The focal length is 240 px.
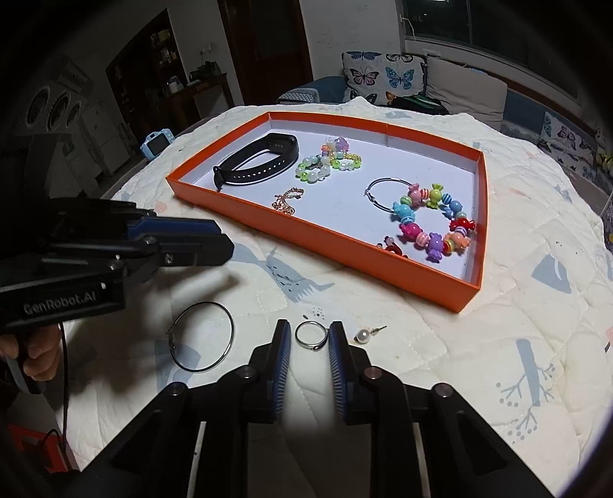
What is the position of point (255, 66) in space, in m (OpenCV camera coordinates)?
(-0.528, -2.015, 1.708)

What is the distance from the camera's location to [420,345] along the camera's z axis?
0.372ft

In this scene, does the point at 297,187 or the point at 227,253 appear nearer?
the point at 227,253

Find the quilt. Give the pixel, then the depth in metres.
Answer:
[498,345], 0.098 metres

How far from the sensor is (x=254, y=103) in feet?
6.888

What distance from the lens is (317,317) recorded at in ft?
0.437

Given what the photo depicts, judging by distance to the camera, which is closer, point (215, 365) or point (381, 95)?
point (215, 365)

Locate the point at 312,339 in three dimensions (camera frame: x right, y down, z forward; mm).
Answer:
(3, 41, 125)

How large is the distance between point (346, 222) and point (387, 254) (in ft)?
0.214

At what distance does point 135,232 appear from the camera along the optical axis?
106 mm

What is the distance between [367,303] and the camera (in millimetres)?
135

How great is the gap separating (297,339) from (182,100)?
2.462m

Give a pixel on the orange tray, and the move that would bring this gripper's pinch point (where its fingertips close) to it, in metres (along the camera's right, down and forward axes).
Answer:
[422,282], offset (0.062, -0.027, -0.010)

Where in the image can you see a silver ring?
[312, 336]

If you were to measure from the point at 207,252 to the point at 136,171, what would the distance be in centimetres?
47.6

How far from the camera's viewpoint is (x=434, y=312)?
123mm

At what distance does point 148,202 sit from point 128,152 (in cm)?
454.1

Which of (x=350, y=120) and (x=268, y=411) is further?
(x=350, y=120)

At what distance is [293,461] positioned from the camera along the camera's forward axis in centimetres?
8.3

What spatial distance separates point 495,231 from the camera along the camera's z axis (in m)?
0.150
